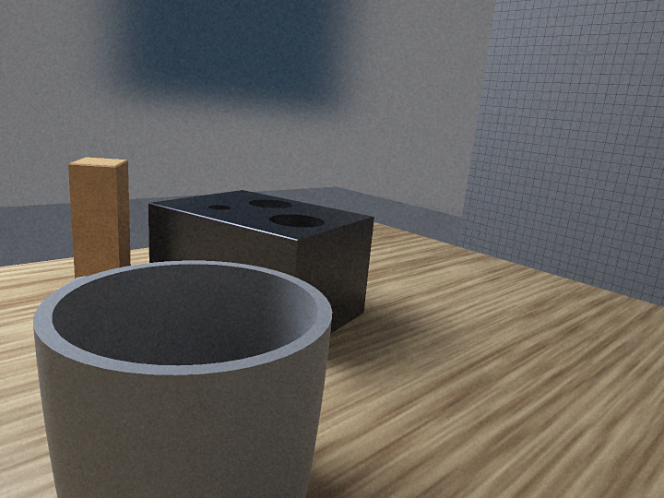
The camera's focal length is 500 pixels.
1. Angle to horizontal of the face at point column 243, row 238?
90 deg
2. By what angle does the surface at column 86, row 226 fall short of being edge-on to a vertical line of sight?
0 deg
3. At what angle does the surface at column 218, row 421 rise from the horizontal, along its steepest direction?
88 deg
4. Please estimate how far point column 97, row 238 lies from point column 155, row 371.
20.1 cm
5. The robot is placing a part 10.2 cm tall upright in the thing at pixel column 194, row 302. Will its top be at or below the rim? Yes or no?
No
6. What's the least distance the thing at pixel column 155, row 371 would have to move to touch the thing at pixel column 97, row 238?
9.5 cm
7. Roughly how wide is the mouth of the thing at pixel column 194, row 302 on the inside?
7.4 cm
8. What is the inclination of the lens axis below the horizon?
16 deg
